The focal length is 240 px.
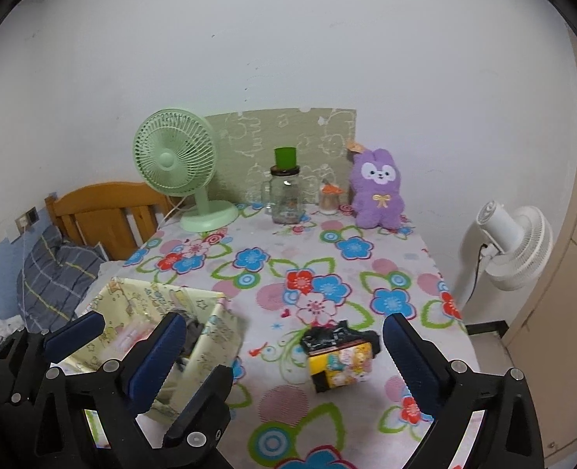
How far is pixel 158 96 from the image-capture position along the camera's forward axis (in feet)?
1.914

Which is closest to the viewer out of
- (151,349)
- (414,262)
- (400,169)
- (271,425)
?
(151,349)

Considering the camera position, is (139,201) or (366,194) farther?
(139,201)

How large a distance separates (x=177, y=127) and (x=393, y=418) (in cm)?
60.4

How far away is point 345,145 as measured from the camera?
24.47 inches

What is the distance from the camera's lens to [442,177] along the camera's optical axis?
61.3 centimetres

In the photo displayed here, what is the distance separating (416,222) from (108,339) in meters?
0.833

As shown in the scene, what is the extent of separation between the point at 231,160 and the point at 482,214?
0.777 metres

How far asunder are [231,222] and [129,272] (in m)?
0.293

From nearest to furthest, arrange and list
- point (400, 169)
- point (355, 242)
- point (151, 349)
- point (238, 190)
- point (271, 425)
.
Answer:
point (151, 349) → point (271, 425) → point (355, 242) → point (400, 169) → point (238, 190)

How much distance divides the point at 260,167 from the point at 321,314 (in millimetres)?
480

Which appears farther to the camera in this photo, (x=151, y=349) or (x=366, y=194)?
(x=366, y=194)

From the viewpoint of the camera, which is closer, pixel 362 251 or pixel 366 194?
pixel 362 251

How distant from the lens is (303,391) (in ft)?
0.790

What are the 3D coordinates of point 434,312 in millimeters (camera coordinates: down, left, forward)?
(124, -238, 325)

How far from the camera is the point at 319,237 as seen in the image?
54.3 centimetres

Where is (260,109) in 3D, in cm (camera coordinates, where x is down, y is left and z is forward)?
(-34.5, 7.4, 59.7)

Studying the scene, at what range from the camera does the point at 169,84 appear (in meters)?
0.564

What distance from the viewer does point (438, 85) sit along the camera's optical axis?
1.572 feet

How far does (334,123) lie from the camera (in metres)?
0.594

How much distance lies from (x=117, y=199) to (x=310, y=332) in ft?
2.829

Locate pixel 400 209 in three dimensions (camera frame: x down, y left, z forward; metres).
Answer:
(-0.065, -0.279, 0.553)

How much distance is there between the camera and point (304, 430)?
0.196 m
